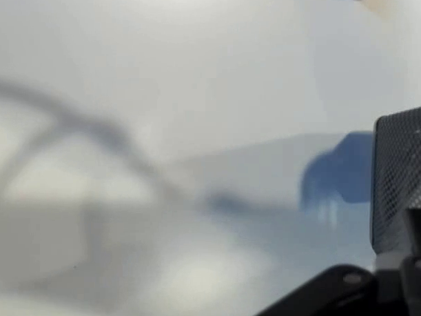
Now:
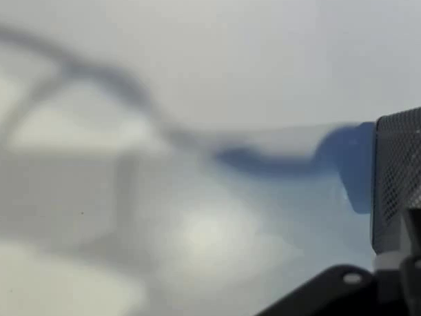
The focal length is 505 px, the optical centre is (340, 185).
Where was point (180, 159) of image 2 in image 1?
[169, 201]
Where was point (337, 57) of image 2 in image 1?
[315, 99]
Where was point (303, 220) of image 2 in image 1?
[290, 254]
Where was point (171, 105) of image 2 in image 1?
[160, 150]
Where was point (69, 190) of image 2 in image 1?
[63, 235]
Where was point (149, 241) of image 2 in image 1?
[141, 282]
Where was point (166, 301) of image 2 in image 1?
out of view
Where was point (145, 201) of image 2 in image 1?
[136, 243]
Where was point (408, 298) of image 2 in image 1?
on the gripper
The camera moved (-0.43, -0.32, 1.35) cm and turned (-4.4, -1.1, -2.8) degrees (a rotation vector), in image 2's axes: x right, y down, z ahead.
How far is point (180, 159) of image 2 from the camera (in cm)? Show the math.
In image 1: (169, 201)
Lens distortion: small
Corrected for the turn = (169, 201) rotated by (4.4, 1.1, 2.8) degrees = (180, 154)
Disparity in y = 154 - 159 = -5 px, too small to triangulate
Estimated depth ≈ 24.5 cm
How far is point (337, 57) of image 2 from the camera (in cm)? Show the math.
In image 1: (315, 99)
Lens distortion: small
Corrected for the turn = (315, 99) rotated by (4.4, 1.1, 2.8) degrees = (330, 58)
Disparity in x = 330 - 337 = -7 px, too small to triangulate
Estimated depth ≈ 25.6 cm
